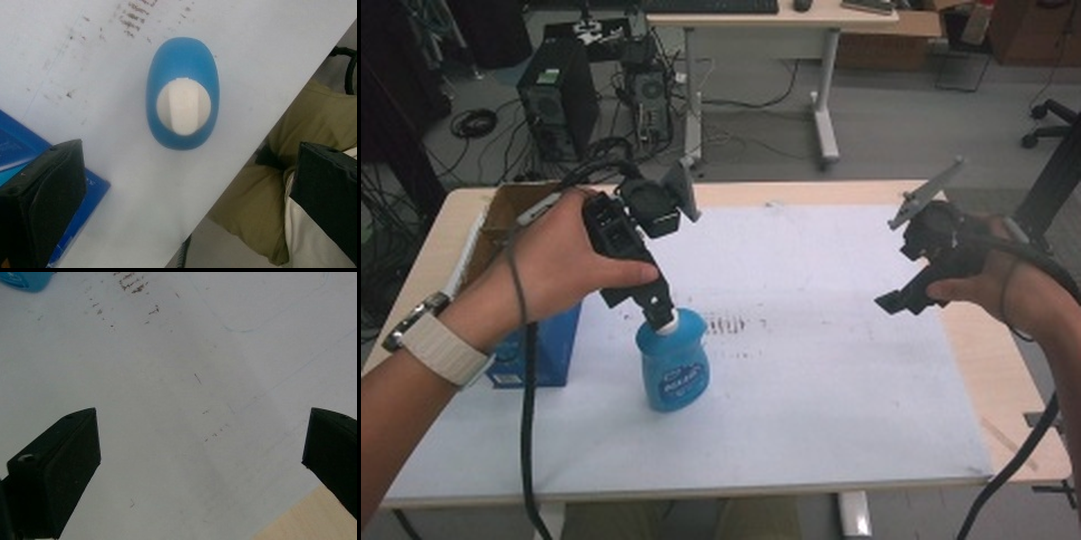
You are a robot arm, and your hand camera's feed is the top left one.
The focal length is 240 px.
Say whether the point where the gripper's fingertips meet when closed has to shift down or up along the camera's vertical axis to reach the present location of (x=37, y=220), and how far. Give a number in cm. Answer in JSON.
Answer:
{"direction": "down", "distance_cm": 1.7}

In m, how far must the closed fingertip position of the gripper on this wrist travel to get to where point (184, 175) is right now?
0.241

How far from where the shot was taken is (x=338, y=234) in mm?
78

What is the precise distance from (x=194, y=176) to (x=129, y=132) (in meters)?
0.113

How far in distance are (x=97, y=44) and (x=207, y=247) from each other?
0.981m

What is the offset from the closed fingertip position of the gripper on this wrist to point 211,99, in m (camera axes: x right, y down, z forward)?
(0.017, -0.028, 0.038)

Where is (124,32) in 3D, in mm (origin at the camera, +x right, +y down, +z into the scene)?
(-72, -133, 313)

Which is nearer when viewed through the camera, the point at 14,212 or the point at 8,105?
the point at 14,212

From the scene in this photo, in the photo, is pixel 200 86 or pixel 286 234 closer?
pixel 200 86

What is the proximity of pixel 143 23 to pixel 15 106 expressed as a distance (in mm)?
213

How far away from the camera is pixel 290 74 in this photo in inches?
12.90

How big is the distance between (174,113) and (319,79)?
98.8cm

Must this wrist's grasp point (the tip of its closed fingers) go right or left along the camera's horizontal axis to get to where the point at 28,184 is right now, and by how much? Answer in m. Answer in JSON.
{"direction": "left", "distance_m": 0.044}

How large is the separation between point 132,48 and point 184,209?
0.238 m

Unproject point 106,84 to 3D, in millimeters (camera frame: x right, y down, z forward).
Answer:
(-98, -68, 324)

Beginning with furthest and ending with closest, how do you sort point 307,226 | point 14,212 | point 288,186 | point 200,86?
point 288,186 → point 307,226 → point 200,86 → point 14,212

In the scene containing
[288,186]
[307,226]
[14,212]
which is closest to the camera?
[14,212]

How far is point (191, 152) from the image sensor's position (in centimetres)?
34.2

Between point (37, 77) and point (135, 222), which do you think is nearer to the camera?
point (37, 77)

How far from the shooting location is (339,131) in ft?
1.460

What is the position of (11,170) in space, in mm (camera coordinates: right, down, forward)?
(-172, 37, 236)

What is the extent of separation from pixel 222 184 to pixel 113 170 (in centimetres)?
15.9

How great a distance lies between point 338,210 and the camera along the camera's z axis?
7.8 cm

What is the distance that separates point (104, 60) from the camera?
1.045 ft

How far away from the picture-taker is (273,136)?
20.18 inches

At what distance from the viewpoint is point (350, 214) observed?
7.3 centimetres

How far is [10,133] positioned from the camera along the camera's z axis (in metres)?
0.291
